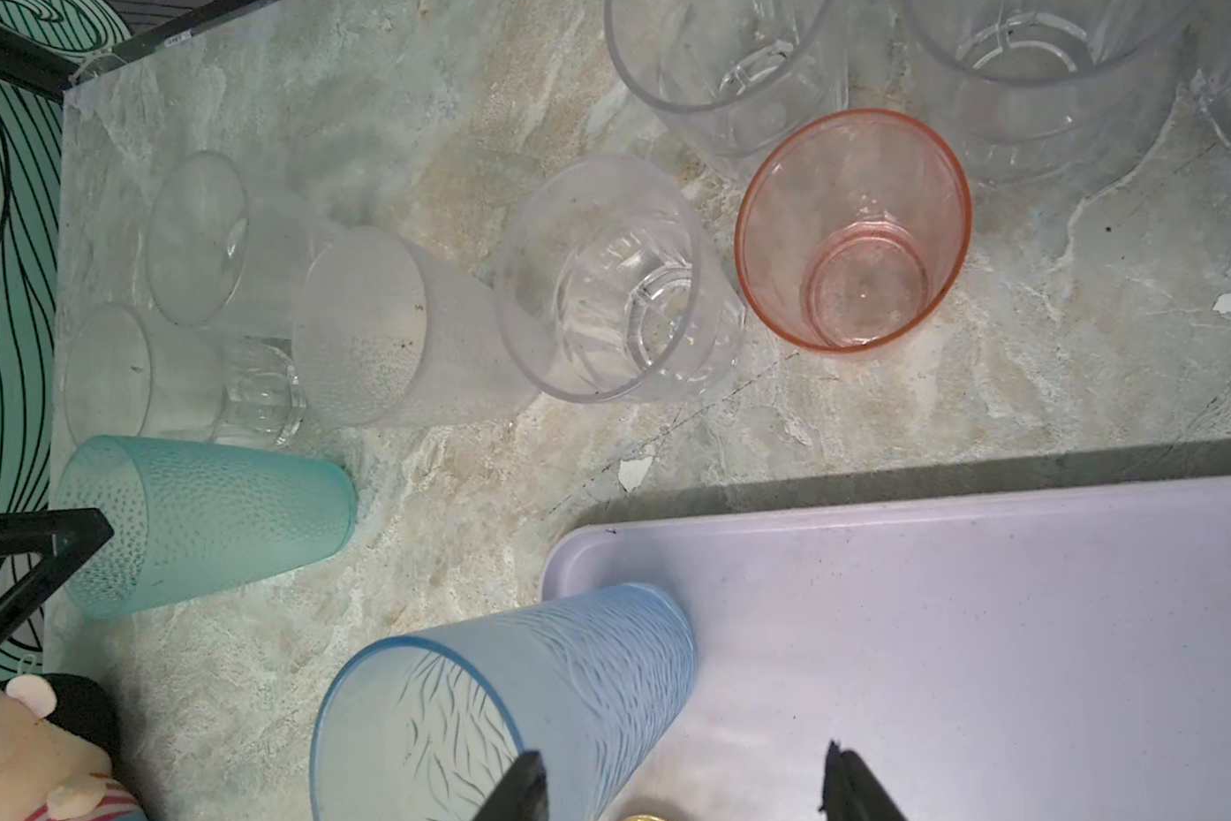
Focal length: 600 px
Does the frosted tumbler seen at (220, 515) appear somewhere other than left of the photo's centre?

no

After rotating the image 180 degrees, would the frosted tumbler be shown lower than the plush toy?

yes

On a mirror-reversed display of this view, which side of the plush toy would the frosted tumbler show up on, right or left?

left

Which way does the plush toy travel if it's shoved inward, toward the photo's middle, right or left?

right

